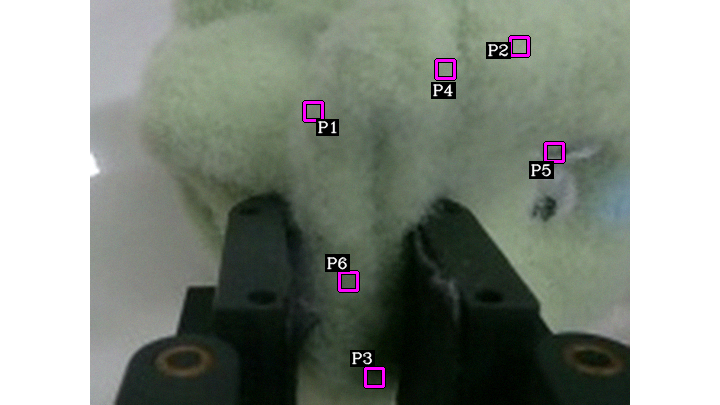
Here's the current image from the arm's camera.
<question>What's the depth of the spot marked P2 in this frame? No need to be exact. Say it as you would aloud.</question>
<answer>Nine centimetres</answer>
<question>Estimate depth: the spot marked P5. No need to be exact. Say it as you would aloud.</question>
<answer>Ten centimetres</answer>
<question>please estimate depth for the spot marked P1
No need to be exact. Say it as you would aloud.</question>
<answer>Nine centimetres</answer>
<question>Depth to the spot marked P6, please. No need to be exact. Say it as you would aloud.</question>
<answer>Ten centimetres</answer>
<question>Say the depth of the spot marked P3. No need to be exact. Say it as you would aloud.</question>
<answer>Ten centimetres</answer>
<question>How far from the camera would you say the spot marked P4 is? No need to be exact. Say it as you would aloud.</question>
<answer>Eight centimetres</answer>
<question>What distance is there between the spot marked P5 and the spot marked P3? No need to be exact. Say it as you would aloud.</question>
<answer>Four centimetres</answer>
